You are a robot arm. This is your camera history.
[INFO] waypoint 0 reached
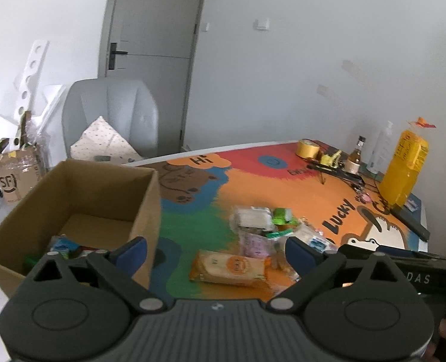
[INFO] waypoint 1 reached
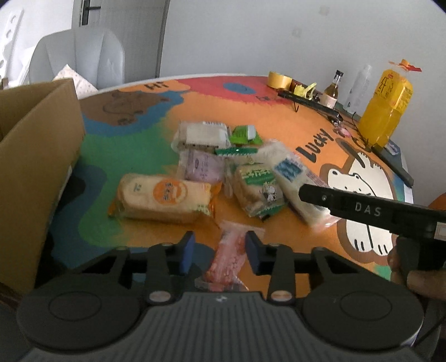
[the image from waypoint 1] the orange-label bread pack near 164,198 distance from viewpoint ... 17.4 centimeters.
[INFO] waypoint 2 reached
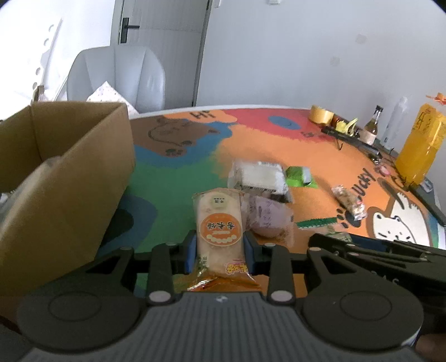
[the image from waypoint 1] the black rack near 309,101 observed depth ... 55.6 centimeters.
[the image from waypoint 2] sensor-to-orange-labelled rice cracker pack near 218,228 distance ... 14.9 centimeters.
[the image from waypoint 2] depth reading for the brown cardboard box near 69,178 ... 10.3 centimeters.
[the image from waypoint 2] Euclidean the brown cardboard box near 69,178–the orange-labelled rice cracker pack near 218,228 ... 10.8 centimeters.
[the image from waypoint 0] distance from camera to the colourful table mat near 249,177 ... 55.6 centimeters.
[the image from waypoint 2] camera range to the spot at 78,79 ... 65.6 centimeters.
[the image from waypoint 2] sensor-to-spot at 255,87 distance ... 133.8 centimeters.
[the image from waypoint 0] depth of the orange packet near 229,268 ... 26.7 centimeters.
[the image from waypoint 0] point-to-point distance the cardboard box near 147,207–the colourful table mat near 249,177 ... 35.4 centimeters.
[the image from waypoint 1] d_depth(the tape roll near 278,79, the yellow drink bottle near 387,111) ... 17.1 centimeters.
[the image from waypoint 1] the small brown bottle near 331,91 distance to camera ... 55.3 centimeters.
